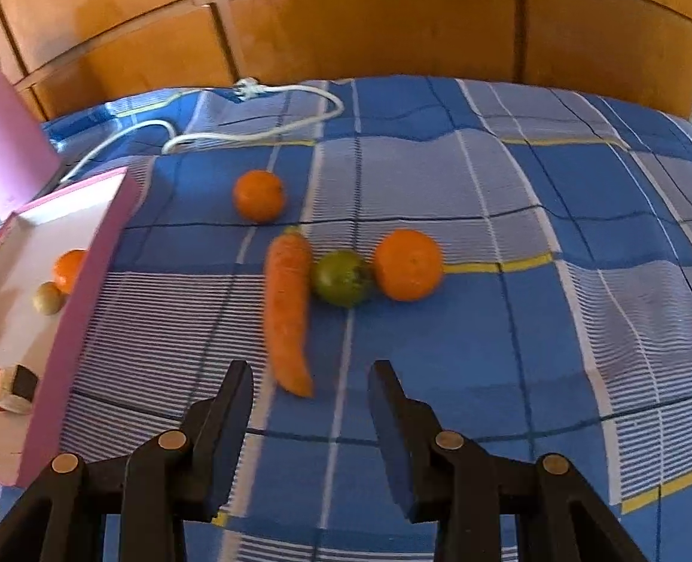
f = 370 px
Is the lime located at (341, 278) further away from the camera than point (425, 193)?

no

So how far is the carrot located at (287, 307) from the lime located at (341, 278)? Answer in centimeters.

3.2

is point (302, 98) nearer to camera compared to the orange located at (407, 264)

no

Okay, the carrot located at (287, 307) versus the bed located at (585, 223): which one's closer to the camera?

carrot

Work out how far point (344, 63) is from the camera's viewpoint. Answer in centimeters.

41.6

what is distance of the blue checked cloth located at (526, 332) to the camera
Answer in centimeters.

18.4

